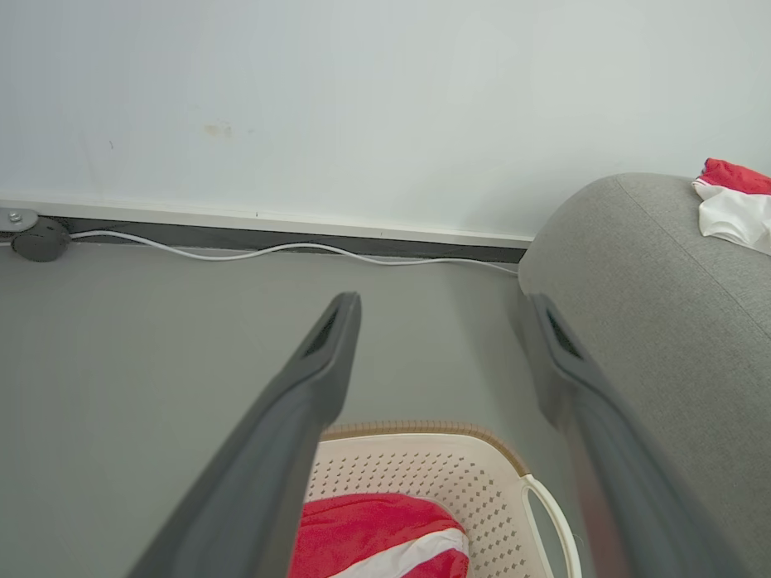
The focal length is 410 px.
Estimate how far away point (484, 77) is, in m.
0.511
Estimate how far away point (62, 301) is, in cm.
44.8
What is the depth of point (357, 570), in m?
0.345
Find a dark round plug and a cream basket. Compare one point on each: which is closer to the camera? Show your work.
Dark round plug: at (41, 241), depth ≈ 45.9 cm
Cream basket: at (436, 462), depth ≈ 38.2 cm
Depths: 38.2 < 45.9
Answer: cream basket
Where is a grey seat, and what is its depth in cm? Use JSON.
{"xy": [726, 396], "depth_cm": 34.6}
